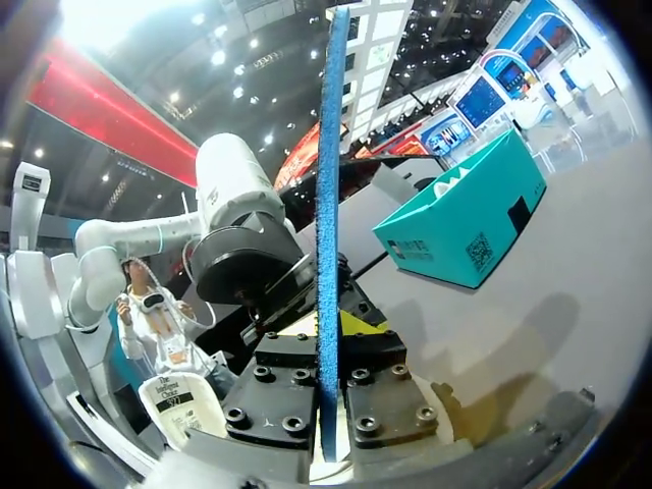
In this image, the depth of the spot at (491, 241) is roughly 25 centimetres.
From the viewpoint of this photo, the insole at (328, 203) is 7 centimetres away.
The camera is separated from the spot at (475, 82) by 417 centimetres.
